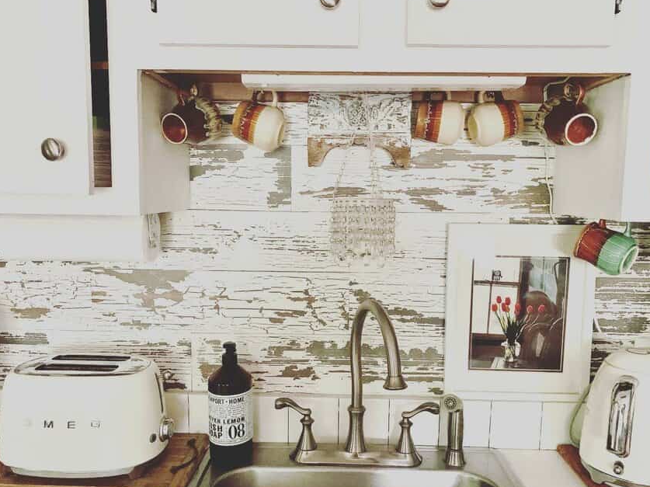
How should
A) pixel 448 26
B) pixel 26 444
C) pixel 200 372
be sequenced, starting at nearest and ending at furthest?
pixel 448 26, pixel 26 444, pixel 200 372

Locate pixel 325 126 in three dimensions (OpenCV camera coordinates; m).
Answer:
(0.00, -0.27, 1.28)

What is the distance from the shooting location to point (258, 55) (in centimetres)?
93

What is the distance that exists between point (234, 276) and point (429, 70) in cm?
68

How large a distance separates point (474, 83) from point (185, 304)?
837 millimetres

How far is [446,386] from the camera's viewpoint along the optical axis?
1.32 m

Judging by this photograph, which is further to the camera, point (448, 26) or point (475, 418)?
point (475, 418)

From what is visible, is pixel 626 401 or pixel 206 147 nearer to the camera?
pixel 626 401

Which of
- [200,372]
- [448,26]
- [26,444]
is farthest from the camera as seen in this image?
[200,372]

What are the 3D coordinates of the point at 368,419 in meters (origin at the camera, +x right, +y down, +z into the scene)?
(0.11, 0.43, 1.33)

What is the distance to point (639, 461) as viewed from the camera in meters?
1.07

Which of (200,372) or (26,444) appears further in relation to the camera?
(200,372)

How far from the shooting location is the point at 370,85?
1.04 meters

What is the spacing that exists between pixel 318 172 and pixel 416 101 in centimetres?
28

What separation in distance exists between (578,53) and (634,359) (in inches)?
25.1

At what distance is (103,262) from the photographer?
1347 mm

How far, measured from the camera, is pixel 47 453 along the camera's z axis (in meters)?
1.13

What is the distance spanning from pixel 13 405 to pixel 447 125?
3.58ft

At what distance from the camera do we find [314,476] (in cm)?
123

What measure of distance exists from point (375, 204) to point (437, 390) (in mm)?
492

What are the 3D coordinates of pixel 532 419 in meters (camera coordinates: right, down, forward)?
(0.51, 0.43, 1.31)

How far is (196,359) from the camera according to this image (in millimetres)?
1359

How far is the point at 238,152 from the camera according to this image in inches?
51.3
